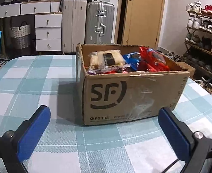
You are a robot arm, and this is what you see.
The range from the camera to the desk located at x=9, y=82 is 35.8 centimetres.
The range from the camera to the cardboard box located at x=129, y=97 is 24.4 centimetres.
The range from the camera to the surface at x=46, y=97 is 33.4 centimetres.
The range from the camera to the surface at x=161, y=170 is 18.7 centimetres.
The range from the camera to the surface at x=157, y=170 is 18.9 centimetres.
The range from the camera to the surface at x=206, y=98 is 39.8 centimetres.
